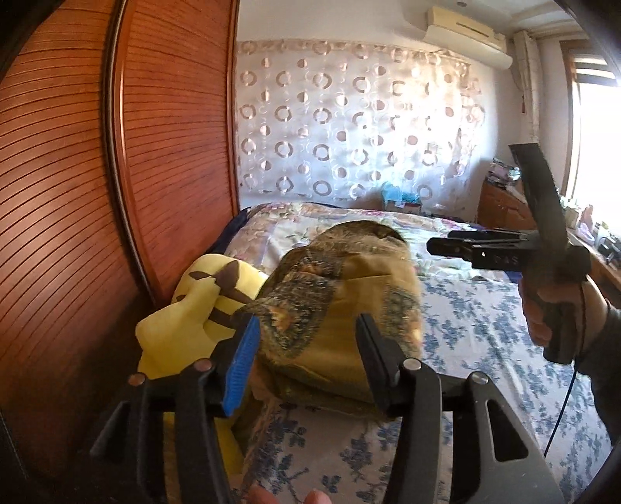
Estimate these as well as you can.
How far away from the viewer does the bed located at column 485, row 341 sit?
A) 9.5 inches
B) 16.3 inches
A
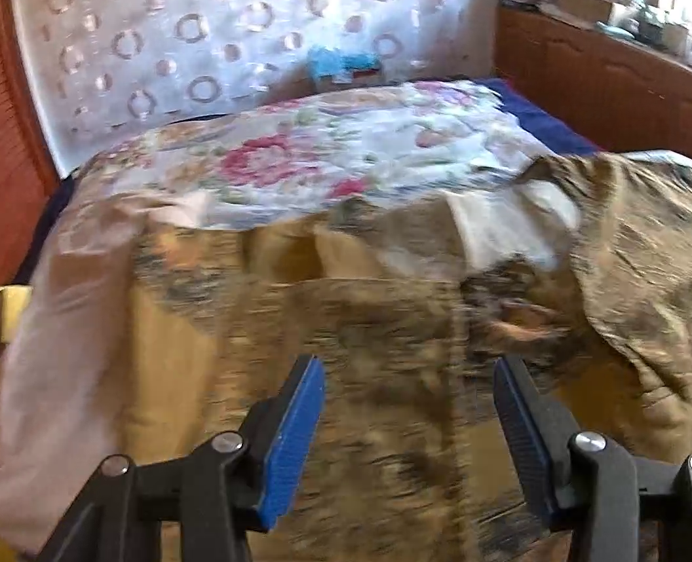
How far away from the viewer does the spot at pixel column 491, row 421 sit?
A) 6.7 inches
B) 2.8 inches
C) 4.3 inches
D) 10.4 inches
A
